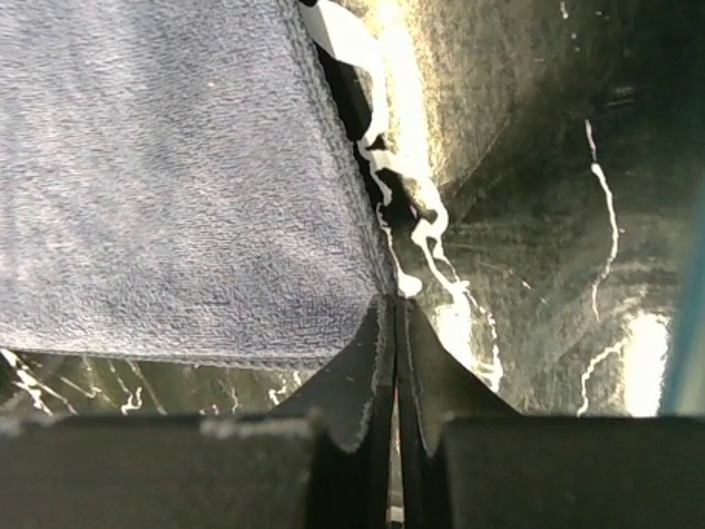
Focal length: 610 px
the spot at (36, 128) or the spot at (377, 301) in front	The spot at (377, 301)
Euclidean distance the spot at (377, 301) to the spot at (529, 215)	4.2cm
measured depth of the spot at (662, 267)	13.6cm
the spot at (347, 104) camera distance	14.5cm
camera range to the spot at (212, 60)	15.2cm
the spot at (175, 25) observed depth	15.0cm
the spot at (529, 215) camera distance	14.2cm
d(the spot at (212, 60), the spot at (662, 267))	12.0cm
